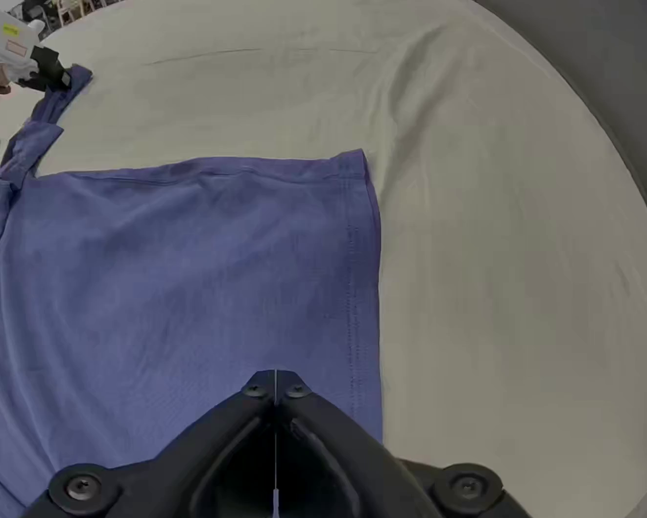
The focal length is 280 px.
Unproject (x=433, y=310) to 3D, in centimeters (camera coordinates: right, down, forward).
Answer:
(7.4, 3.4, 17.6)

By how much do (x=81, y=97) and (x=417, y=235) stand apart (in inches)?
19.52

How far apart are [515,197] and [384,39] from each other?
31.5 centimetres

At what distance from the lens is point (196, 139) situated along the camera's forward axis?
0.738ft

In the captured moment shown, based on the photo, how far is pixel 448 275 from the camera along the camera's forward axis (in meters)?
0.19

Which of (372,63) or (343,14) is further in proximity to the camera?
(343,14)

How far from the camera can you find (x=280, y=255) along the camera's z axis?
0.18 meters

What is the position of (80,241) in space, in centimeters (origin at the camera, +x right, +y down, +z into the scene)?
(-20.1, -1.3, 17.0)

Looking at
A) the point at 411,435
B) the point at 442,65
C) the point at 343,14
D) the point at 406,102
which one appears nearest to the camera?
the point at 411,435

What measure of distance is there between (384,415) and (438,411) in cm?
3.5

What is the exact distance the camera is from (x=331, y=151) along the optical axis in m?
0.23

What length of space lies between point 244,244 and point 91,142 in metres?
0.24

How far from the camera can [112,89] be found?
0.884 feet

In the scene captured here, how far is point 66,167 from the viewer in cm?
20.6

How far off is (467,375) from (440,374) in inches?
0.84

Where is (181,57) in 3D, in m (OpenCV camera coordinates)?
(-0.195, -0.301, 0.301)

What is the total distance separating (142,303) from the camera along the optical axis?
0.17 meters

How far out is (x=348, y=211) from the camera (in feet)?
0.65

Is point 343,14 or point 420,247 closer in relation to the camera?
point 420,247

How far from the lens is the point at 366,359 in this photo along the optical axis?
0.536 ft

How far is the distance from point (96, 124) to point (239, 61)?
0.20m

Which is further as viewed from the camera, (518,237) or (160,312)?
(518,237)

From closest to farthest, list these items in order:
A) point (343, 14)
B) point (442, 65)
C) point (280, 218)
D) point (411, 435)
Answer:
point (411, 435) → point (280, 218) → point (442, 65) → point (343, 14)
